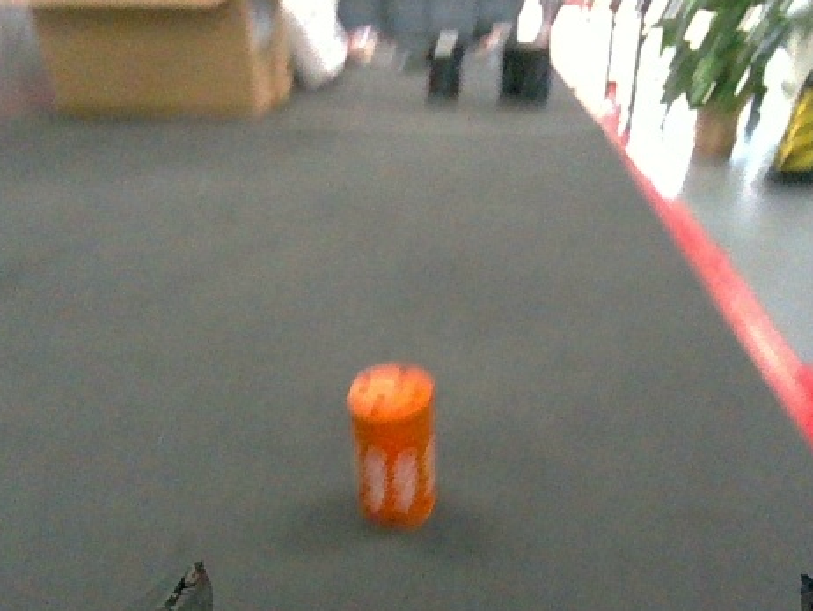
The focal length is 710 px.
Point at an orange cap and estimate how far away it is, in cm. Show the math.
Pixel: (391, 444)
Edge pixels: (354, 445), (433, 445)
Span in the image = 433 − 354 = 79 px
True span ≈ 4.2 cm
Depth = focal length × true span / span in the image = 710 × 4.2 / 79 = 37.7 cm
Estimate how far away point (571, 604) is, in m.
0.35
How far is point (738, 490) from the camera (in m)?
0.43
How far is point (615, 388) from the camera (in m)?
0.53
